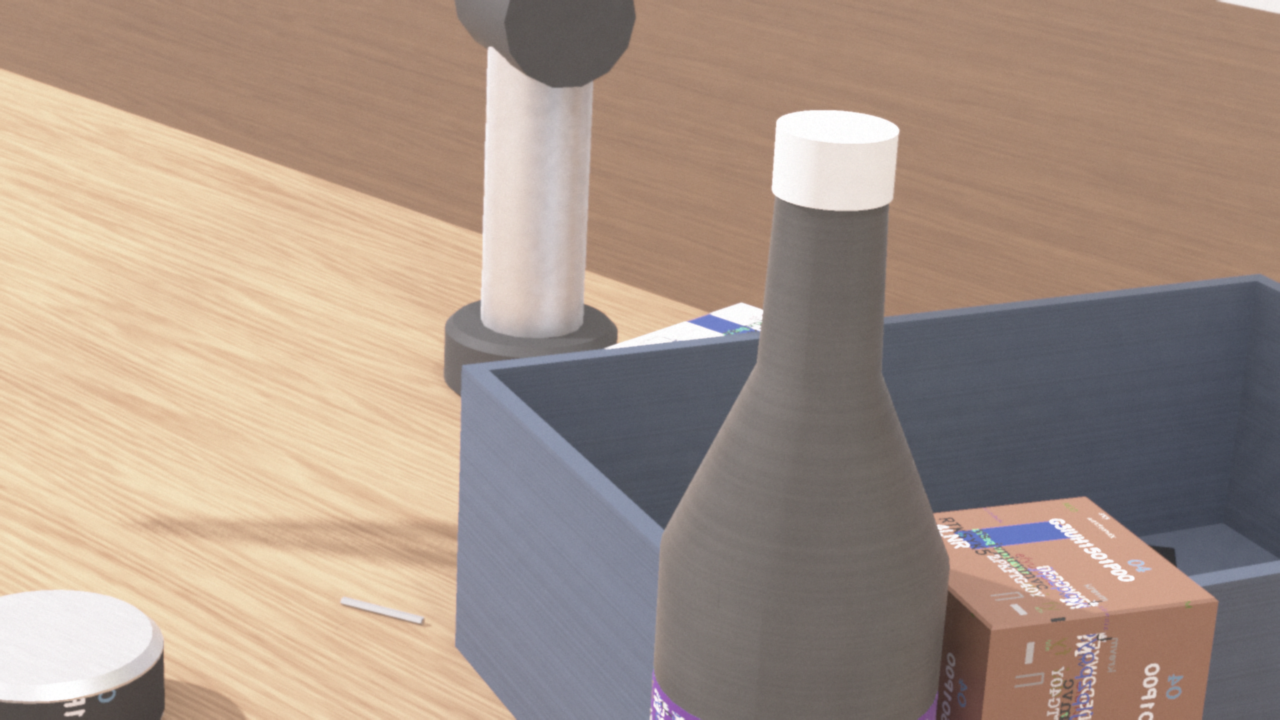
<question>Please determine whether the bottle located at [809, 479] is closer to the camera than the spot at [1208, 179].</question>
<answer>yes</answer>
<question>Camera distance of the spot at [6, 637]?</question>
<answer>The depth is 92.0 centimetres.</answer>
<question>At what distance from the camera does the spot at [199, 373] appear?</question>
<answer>Roughly 127.6 centimetres.</answer>
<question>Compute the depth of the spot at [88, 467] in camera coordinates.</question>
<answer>115.8 centimetres, roughly.</answer>
